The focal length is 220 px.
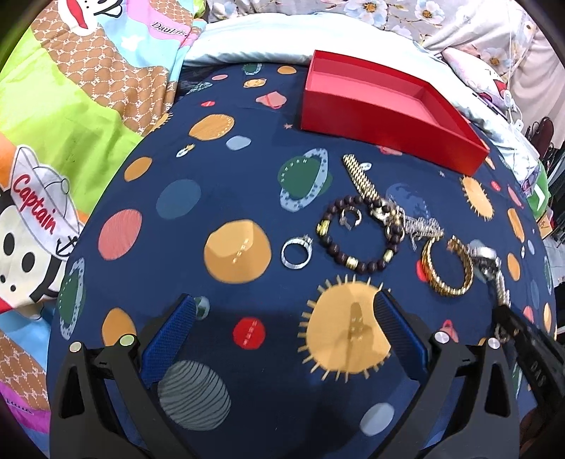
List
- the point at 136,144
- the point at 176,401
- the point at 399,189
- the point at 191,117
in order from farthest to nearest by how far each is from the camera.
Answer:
the point at 136,144
the point at 191,117
the point at 399,189
the point at 176,401

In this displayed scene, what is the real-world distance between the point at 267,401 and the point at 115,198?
21.4 centimetres

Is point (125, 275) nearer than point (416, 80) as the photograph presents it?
Yes

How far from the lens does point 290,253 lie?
14.7 cm

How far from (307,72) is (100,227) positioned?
40.4cm

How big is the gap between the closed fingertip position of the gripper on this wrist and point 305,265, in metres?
0.02

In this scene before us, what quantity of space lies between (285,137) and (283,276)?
146 millimetres

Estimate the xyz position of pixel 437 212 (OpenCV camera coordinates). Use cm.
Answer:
(15.4, -1.7, 17.5)

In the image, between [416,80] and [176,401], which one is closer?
[176,401]

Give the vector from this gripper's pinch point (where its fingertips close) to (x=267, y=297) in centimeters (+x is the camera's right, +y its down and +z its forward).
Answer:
(-0.9, 0.8, 0.1)

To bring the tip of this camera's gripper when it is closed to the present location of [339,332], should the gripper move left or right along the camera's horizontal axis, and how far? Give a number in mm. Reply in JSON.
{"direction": "right", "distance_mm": 36}

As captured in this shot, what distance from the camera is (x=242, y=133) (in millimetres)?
213

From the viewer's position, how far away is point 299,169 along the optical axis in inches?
7.40

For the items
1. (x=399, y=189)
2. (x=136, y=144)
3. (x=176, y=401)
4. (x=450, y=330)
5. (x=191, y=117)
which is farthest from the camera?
(x=136, y=144)

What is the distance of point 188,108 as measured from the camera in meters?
0.25

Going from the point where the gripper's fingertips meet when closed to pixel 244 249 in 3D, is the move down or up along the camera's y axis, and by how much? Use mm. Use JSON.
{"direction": "up", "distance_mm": 21}

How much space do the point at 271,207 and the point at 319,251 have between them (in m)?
0.05

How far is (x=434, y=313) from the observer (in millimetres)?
127

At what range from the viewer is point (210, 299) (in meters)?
0.13

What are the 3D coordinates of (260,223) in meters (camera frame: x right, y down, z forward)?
(-0.016, -0.004, 0.158)

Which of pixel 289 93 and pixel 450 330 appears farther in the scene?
pixel 289 93

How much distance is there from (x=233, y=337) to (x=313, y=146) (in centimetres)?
18.2

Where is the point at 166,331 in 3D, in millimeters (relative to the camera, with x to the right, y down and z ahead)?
(-50, 44, 76)

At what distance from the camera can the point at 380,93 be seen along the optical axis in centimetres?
30.4

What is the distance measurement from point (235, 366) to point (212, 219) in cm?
10.5

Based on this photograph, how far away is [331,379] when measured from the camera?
0.348 ft

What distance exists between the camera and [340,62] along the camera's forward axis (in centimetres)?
30.8
